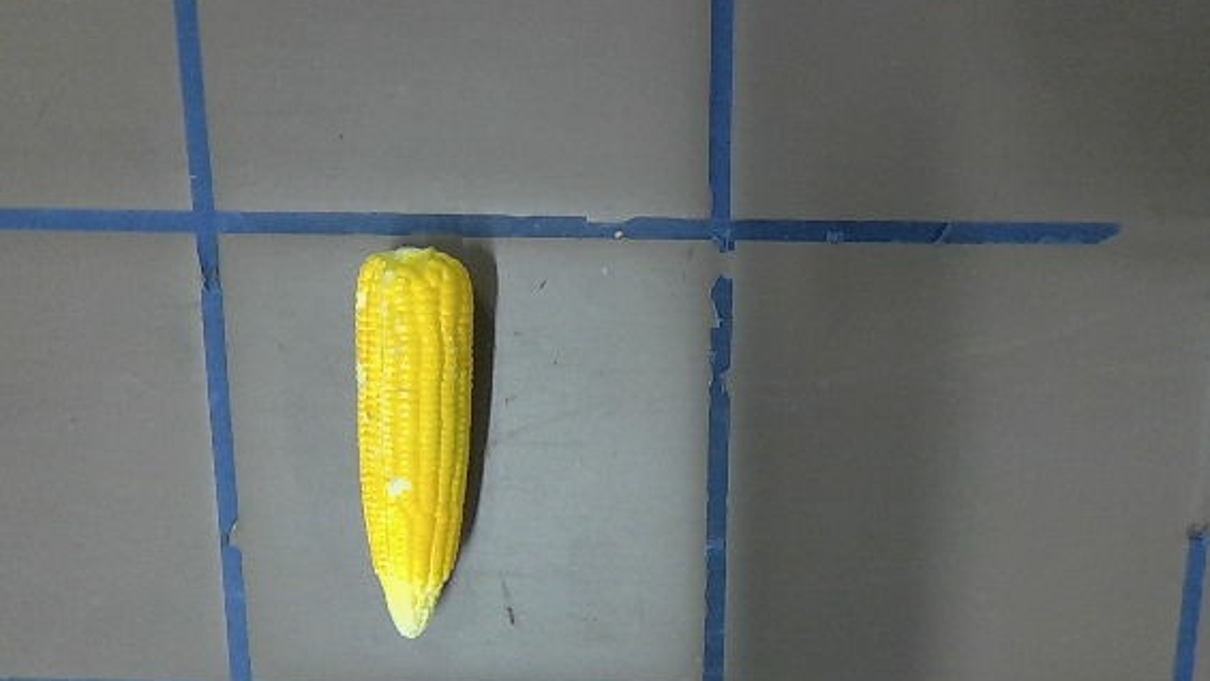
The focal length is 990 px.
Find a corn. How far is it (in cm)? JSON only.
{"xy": [412, 290], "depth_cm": 42.1}
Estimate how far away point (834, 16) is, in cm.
43.8
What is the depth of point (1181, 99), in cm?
44.6
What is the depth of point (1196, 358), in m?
0.471
